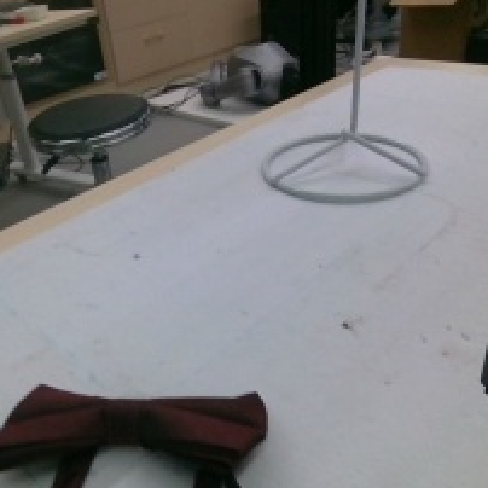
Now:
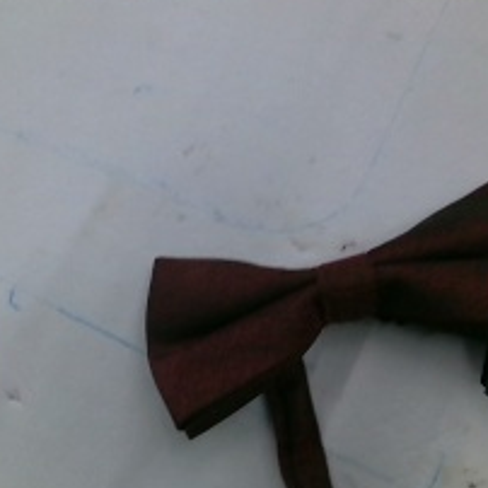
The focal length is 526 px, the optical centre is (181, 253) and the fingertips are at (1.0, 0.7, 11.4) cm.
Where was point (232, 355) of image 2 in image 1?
[39, 430]
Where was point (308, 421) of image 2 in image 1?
out of view
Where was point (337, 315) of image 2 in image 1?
[114, 428]
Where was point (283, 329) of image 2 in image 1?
[73, 422]
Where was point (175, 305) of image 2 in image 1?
[30, 405]
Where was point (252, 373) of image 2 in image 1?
[43, 440]
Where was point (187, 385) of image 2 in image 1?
[5, 439]
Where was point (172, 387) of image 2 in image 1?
out of view
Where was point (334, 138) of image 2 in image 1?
[182, 354]
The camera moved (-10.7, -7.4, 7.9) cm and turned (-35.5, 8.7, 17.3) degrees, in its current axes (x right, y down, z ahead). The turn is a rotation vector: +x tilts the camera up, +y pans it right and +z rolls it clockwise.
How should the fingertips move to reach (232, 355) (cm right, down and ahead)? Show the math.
Same point in image 1: (39, 430)
Lens distortion: small
With the camera's turn undone = (39, 430) rotated by (35.5, -8.7, -17.3) degrees = (-35, 147)
Parallax in x = -35 - 232 = -267 px
Pixels from centre = -35 - 181 = -216 px
Depth = (focal length · move right - pixels from centre · move ahead) / parallax = (526 · (-10.7) - (-216) · 7.9) / (-267) = (-5628.2 - (-1706.4)) / (-267) = -3921.8 / (-267) = 14.7 cm
Right of the camera = (x - centre x) · depth / focal length = (232 - 181) · 14.7 / 526 = 1.4 cm
Down from the camera = (y - centre y) · depth / focal length = (355 - 253) · 14.7 / 526 = 2.9 cm
From the fingertips = (right, down, depth) - fingertips = (1.4, 2.9, 14.7) - (1.0, 0.7, 11.4) = (0.4, 2.2, 3.3) cm
If I closed now, would that point be between the fingertips? no
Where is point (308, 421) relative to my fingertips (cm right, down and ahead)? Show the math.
Same point in image 1: out of view, so can't triangulate
Depth by eye ≈ 15.5 cm
Right of the camera = (x - centre x) · depth / focal length = (308 - 181) · 15.5 / 526 = 3.7 cm
Down from the camera = (y - centre y) · depth / focal length = (421 - 253) · 15.5 / 526 = 5.0 cm
From the fingertips = (right, down, depth) - fingertips = (3.7, 5.0, 15.5) - (1.0, 0.7, 11.4) = (2.7, 4.3, 4.1) cm
If I closed now, would that point be between the fingertips? no
